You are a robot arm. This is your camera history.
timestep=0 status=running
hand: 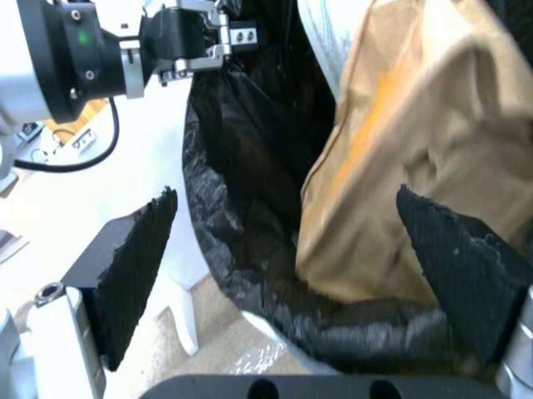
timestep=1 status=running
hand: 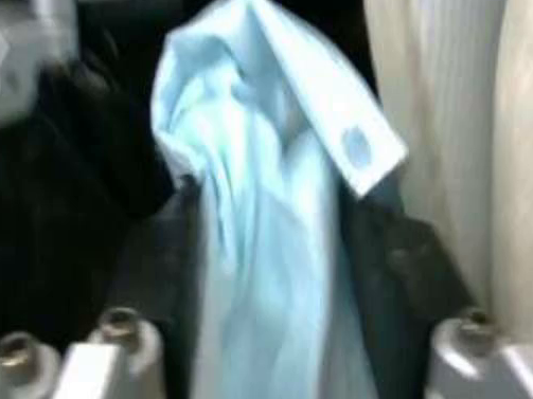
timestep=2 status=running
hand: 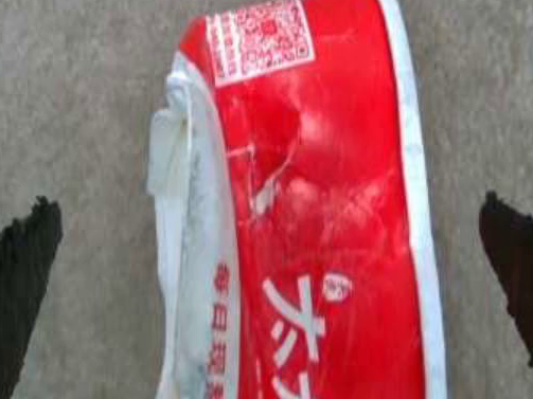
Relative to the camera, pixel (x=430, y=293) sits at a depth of seventeen centimetres.
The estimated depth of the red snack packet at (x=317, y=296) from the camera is eighteen centimetres.
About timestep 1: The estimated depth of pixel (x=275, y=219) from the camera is thirteen centimetres.
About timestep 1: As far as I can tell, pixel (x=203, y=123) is thirteen centimetres from the camera.
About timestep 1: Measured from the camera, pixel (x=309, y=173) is thirteen centimetres away.
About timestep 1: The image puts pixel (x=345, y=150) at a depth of thirteen centimetres.
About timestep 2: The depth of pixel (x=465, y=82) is twenty centimetres.
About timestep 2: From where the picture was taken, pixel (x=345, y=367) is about seventeen centimetres away.
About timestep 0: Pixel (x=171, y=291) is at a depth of seventy-six centimetres.
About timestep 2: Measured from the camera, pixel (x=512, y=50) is twenty centimetres away.
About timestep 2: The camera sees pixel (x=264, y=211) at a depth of eighteen centimetres.
